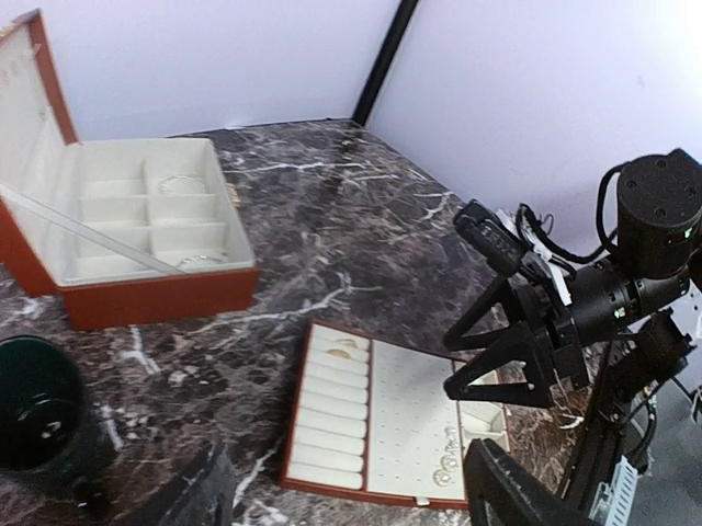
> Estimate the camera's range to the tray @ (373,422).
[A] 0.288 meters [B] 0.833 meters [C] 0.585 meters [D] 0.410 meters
[A]
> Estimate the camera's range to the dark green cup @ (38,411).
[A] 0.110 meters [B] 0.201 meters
[B]
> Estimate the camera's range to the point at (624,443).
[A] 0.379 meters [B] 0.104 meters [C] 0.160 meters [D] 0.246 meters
[A]
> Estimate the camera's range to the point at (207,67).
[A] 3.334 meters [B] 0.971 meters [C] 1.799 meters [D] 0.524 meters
[D]
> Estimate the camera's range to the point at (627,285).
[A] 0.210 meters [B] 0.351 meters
[A]
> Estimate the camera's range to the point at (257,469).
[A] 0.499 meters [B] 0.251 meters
[B]
